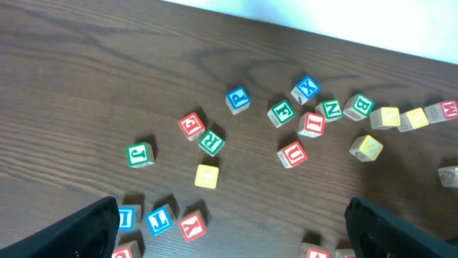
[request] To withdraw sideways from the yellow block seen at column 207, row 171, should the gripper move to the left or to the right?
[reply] right
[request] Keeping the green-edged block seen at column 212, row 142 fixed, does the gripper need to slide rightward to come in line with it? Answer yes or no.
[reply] no
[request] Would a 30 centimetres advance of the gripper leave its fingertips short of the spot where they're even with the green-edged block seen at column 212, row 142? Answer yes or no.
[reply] no
